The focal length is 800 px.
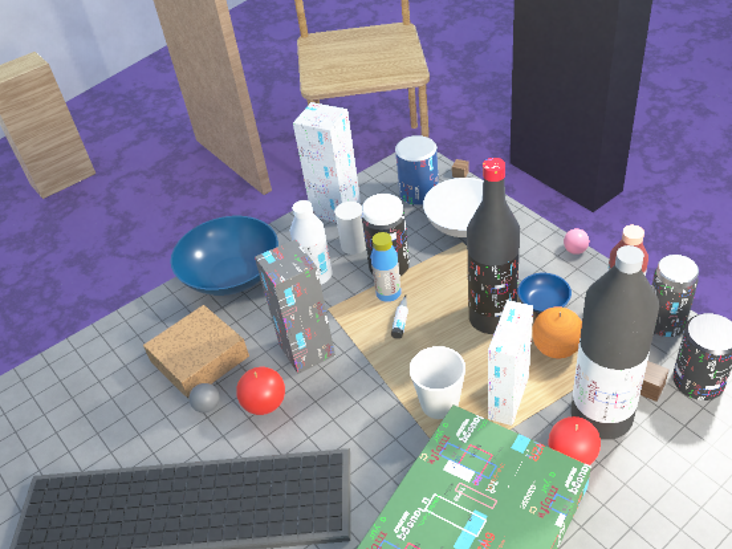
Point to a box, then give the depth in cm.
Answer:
(509, 362), 101.4 cm

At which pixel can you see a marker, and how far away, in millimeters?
(399, 320), 1248 millimeters

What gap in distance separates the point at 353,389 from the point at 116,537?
0.37 metres

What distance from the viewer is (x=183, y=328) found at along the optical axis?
1254mm

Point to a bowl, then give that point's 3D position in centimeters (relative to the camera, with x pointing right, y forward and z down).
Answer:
(454, 204), at (16.1, 144.3, -12.7)

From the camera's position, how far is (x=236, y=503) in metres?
1.06

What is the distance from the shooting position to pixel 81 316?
2.70 metres

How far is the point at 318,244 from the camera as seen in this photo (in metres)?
1.29

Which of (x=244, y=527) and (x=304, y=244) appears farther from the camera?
(x=304, y=244)

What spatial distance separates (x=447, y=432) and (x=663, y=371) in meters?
0.33

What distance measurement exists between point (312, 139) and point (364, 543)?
67.0 cm

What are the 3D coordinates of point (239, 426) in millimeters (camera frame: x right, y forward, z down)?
(-181, 1165, 218)

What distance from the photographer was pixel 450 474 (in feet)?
3.31

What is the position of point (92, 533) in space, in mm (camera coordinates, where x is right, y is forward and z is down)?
(-348, 1052, 331)

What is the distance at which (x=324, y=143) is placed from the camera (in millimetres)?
1332

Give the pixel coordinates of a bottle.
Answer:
(492, 252)

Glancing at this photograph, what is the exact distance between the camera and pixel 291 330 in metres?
1.15

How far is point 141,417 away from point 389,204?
0.49 meters

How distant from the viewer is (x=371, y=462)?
109.8cm
